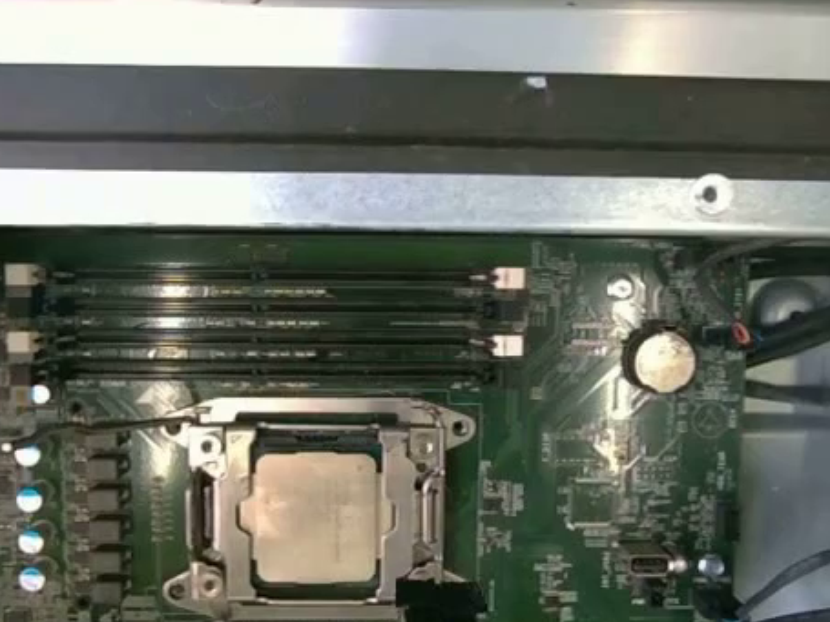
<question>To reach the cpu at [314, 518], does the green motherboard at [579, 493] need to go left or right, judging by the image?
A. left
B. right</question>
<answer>A. left</answer>
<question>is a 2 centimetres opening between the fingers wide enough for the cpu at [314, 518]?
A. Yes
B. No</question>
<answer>B. No</answer>
